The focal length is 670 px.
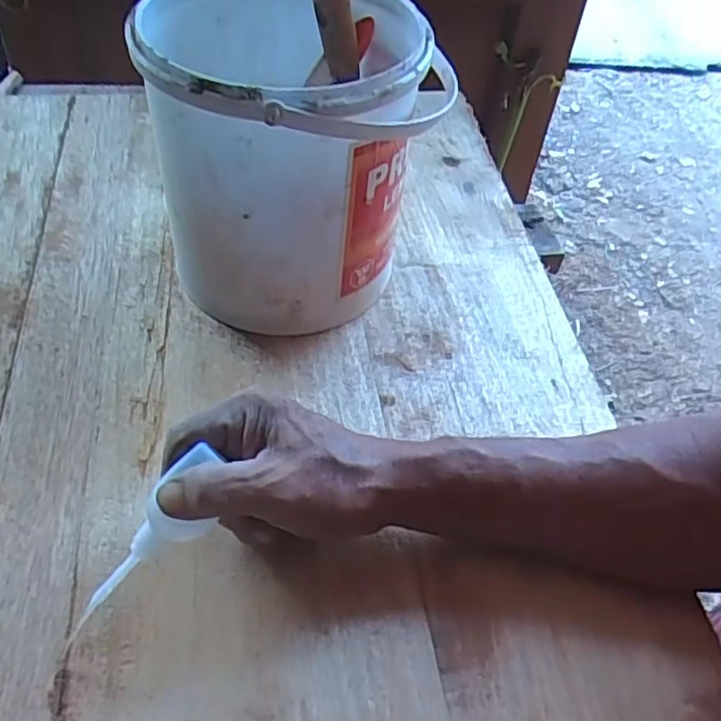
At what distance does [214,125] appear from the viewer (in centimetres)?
36.4

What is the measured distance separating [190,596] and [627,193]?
7.207 ft

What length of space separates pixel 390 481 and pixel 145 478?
162 mm

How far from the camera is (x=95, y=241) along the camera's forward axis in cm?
54.0

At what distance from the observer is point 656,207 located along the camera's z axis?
2.152m

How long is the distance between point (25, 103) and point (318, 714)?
0.633 metres

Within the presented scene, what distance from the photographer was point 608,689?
0.352m

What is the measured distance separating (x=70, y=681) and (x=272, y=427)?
0.162 meters

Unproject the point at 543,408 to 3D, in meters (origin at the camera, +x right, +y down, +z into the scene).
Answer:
(0.128, 0.033, 0.469)

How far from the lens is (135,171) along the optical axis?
0.603 m

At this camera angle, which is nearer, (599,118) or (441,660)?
(441,660)

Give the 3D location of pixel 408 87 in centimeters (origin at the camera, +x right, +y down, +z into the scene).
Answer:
(2.8, -15.6, 38.1)

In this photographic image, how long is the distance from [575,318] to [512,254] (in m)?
1.269

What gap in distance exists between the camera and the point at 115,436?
42.6 cm

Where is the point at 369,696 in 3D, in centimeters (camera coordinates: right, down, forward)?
(0.4, 17.2, 34.4)

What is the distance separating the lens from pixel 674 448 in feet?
1.188

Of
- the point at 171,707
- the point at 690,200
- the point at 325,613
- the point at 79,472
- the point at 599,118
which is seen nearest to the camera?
the point at 171,707

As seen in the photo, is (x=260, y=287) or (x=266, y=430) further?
(x=260, y=287)

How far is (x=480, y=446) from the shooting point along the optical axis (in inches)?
14.44

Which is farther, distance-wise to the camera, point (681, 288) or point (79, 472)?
point (681, 288)

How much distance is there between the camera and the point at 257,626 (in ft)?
1.188

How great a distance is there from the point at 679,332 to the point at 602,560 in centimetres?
157.7

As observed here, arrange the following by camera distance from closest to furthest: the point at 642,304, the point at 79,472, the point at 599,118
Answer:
the point at 79,472
the point at 642,304
the point at 599,118
